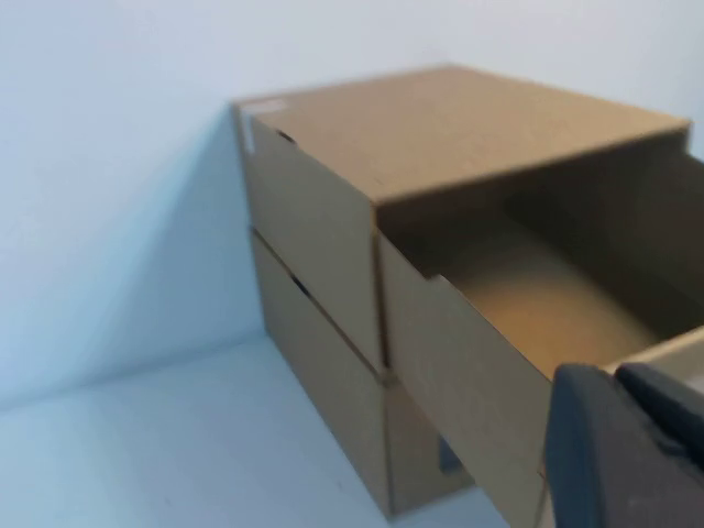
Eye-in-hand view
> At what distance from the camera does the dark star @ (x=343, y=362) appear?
I can't spot any dark star.
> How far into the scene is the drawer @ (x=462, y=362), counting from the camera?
About 38.8 centimetres.
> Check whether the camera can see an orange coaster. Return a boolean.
false
